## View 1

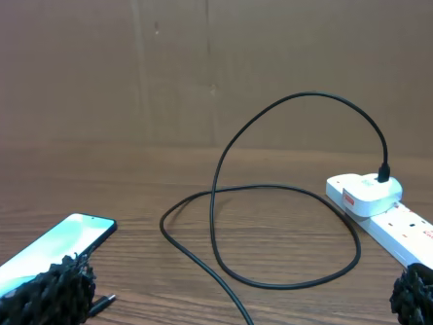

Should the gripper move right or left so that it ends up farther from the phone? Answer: right
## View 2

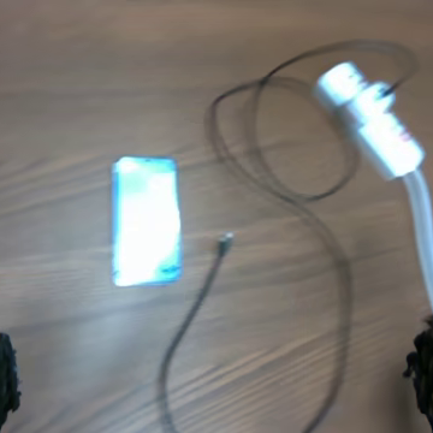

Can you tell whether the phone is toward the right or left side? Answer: left
